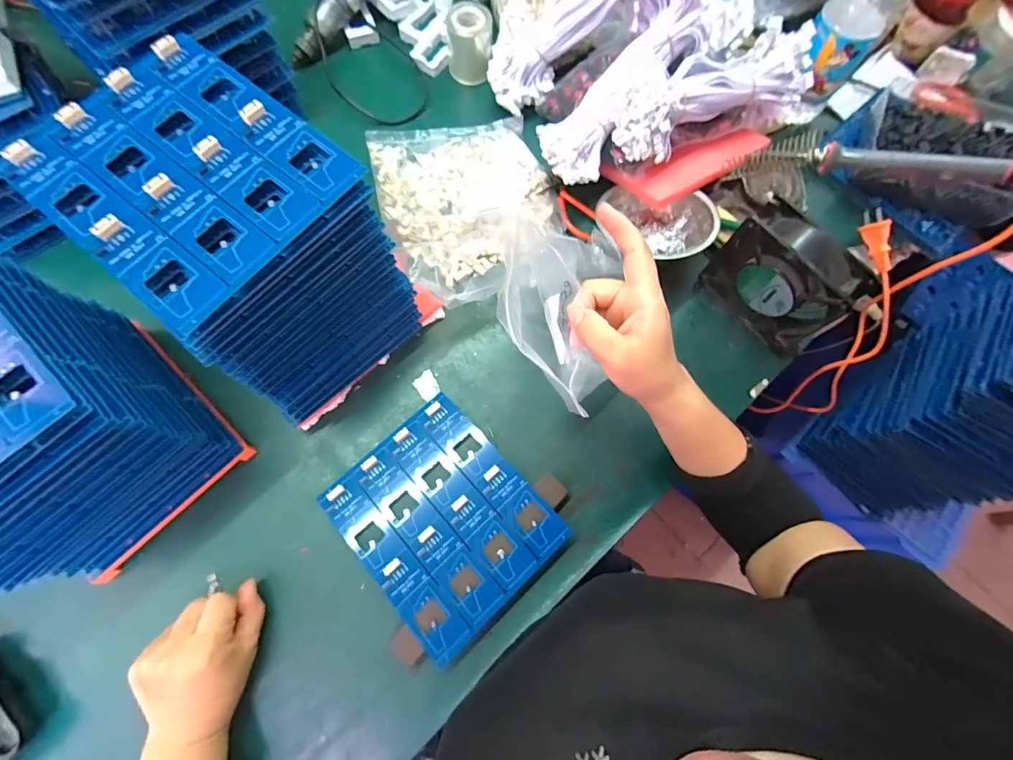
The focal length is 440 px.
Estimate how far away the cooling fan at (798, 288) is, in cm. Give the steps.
Opposite edges: (736, 228), (838, 320)
Actual size ~ 13.6 cm
Size in pixels = sqrt((838 - 736)**2 + (320 - 228)**2) = 137 px
Depth = focal length * actual size / size in pixels = 440 * 13.6 / 137 = 43.7 cm
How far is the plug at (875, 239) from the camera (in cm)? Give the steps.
Opposite edges: (876, 212), (877, 275)
Actual size ~ 7.1 cm
Size in pixels = sqrt((877 - 876)**2 + (275 - 212)**2) = 63 px
Depth = focal length * actual size / size in pixels = 440 * 7.1 / 63 = 49.6 cm
